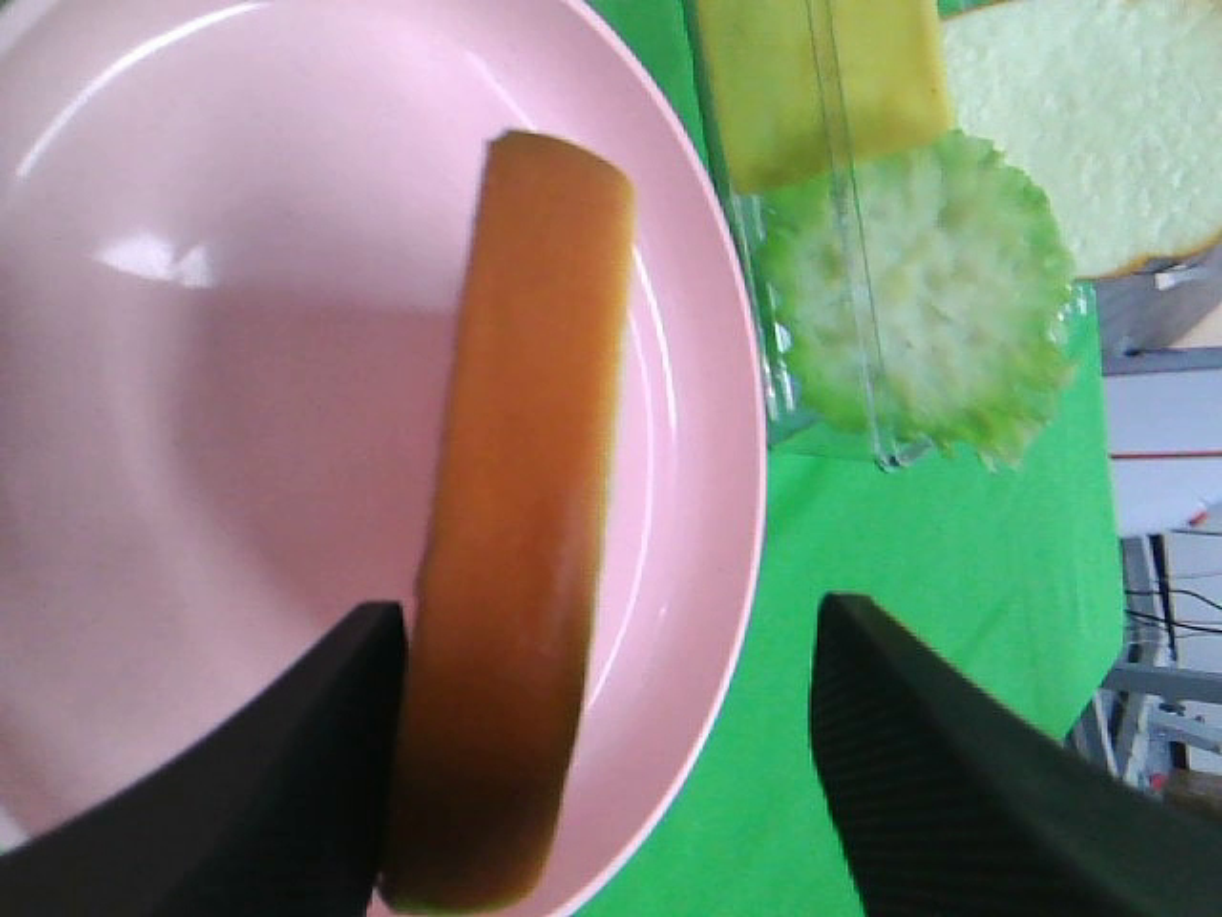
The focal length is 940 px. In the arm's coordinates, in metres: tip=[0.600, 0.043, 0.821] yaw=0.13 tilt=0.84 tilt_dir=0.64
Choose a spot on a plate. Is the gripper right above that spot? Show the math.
Plate: at (239, 182)
Where the gripper would land: (268, 576)
Error right in the image: about -0.008 m
Error up in the image: about 0.076 m
Image right, in the arm's axes = (cos(yaw), sin(yaw)) = (cos(0.13), sin(0.13)) = (0.992, 0.130)
Image up, in the arm's axes = (-sin(yaw), cos(yaw)) = (-0.130, 0.992)
Move = error right * image right + error up * image up = -0.008 * (0.992, 0.130) + 0.076 * (-0.130, 0.992) = (-0.018, 0.074) m
Goal = tip + move = (0.600, 0.043) + (-0.018, 0.074) = (0.582, 0.117) m
Distance to move = sqrt((-0.018)^2 + 0.074^2) = 0.076 m
Lined up (within 0.02 m)? 0.076 >= 0.02, so no
